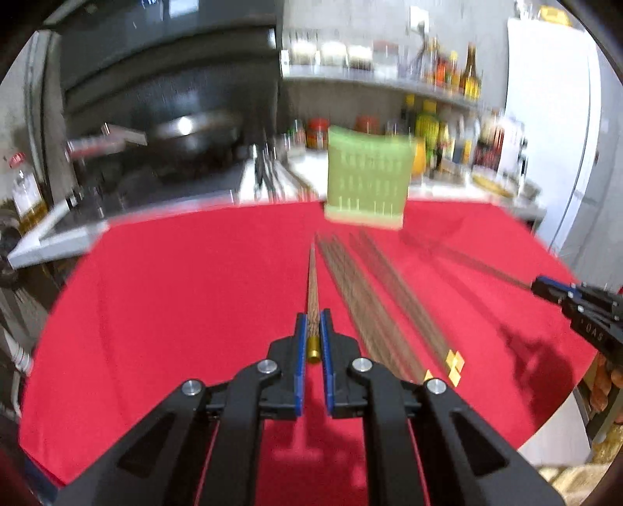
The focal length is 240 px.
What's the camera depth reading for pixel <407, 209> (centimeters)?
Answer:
Approx. 44.1 centimeters
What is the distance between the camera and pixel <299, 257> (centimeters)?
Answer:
Approx. 31.7 centimeters
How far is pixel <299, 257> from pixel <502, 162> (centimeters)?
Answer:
Approx. 94.6 centimeters
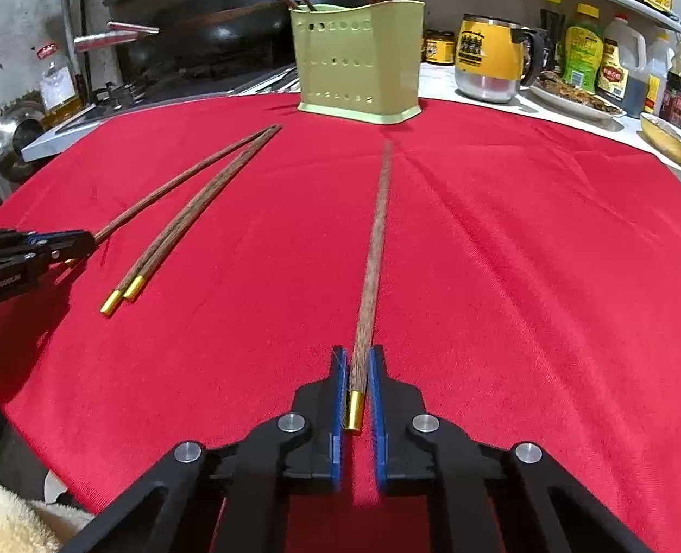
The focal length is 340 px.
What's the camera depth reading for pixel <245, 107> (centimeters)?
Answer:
Approx. 40.9 centimeters
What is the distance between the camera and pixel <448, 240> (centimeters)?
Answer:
Approx. 18.5 centimeters
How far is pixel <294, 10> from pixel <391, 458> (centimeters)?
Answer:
Approx. 40.2 centimeters
